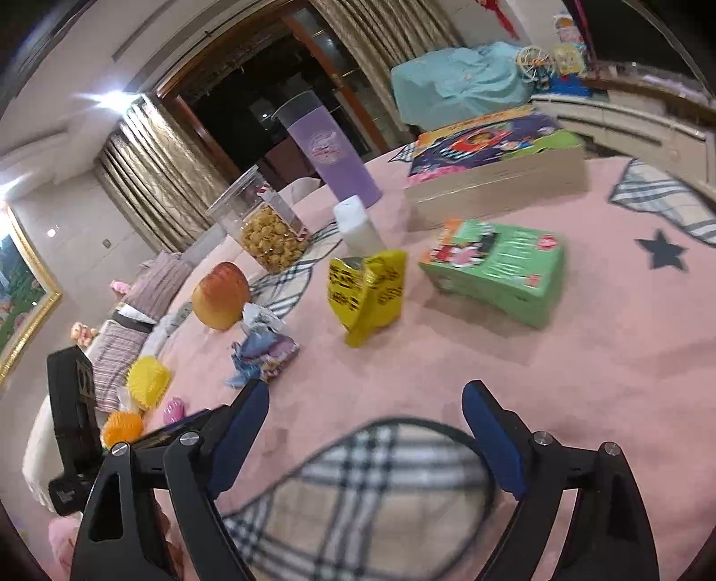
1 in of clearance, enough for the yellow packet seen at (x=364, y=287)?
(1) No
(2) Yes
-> 1
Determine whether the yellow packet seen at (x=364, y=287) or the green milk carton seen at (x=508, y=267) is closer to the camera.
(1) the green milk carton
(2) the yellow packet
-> 1
